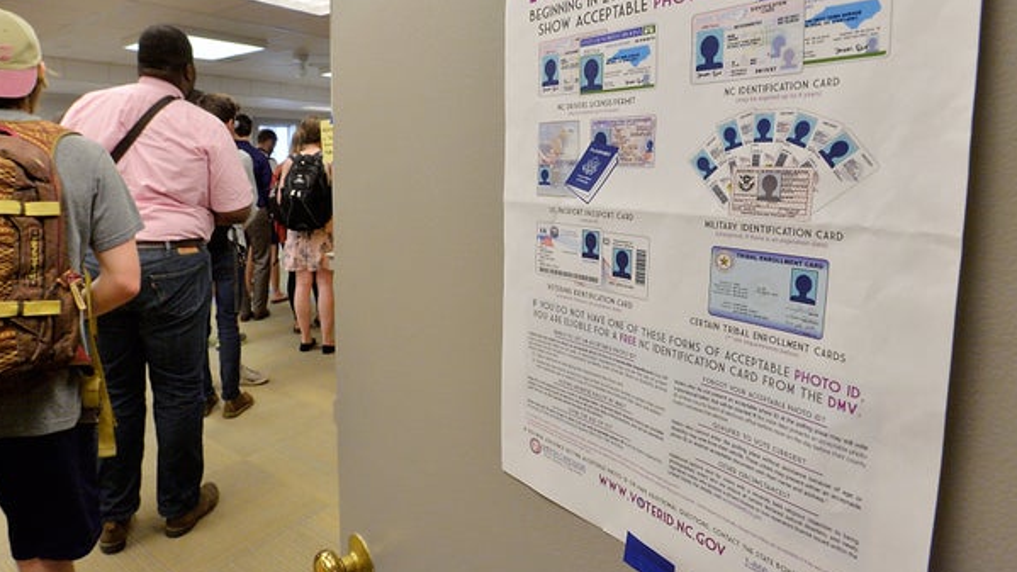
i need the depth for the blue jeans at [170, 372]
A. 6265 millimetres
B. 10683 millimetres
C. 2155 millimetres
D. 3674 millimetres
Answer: C
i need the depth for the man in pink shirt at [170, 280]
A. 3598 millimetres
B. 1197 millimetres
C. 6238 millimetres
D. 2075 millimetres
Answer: D
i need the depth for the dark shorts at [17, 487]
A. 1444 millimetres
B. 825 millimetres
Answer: A
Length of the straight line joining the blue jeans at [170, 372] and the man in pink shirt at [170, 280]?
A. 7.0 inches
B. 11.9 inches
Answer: B
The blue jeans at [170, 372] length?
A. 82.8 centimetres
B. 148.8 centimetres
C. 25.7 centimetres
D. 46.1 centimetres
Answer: A
